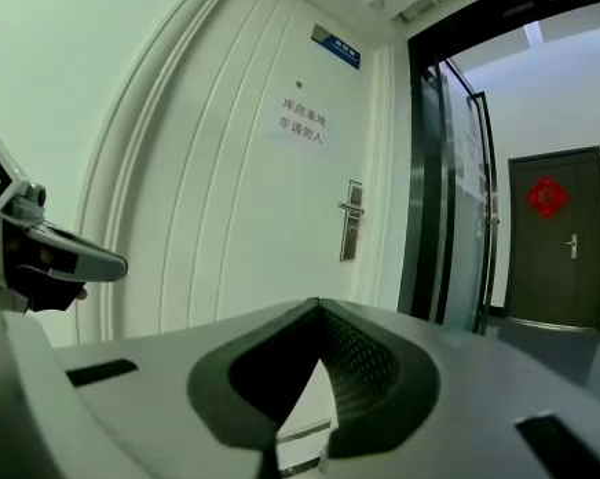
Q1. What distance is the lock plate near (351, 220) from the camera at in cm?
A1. 82.5 centimeters.

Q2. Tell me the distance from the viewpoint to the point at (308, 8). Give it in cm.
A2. 63.5 centimeters.

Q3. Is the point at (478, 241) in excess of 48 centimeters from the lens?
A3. Yes.

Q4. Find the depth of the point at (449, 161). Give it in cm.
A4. 86.6 centimeters.

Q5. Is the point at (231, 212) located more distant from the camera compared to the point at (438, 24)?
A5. No.

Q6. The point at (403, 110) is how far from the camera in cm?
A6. 92.8 centimeters.

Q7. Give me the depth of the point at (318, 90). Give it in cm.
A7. 71.2 centimeters.

